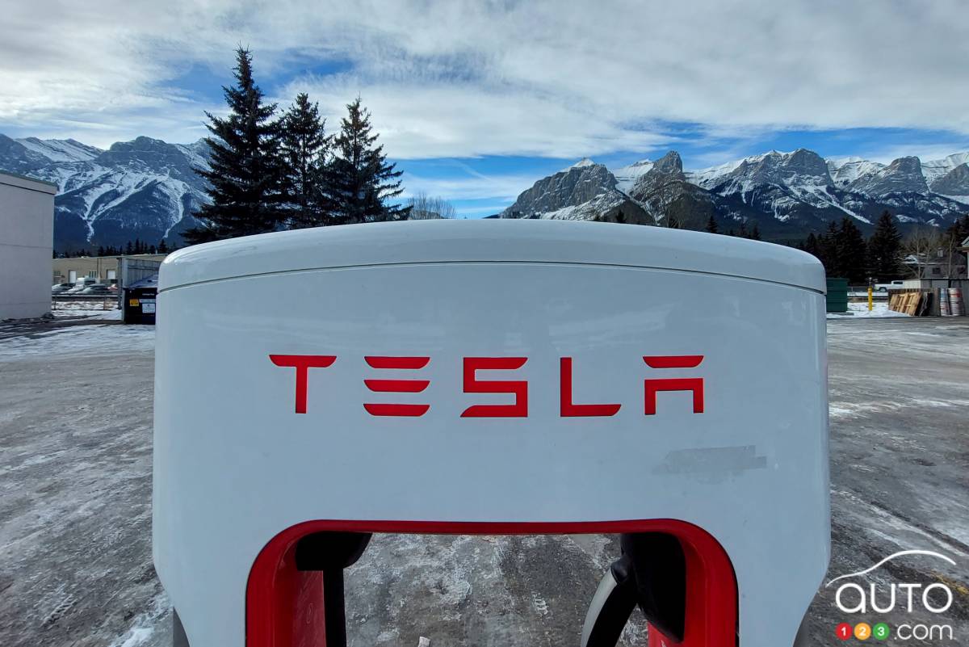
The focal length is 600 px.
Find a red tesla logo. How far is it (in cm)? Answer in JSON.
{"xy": [493, 384], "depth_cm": 75.6}
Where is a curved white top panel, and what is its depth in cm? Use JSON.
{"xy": [493, 248], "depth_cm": 75.6}
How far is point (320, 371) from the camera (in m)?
0.757
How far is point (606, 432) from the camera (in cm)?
75.8
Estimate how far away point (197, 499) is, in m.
0.773
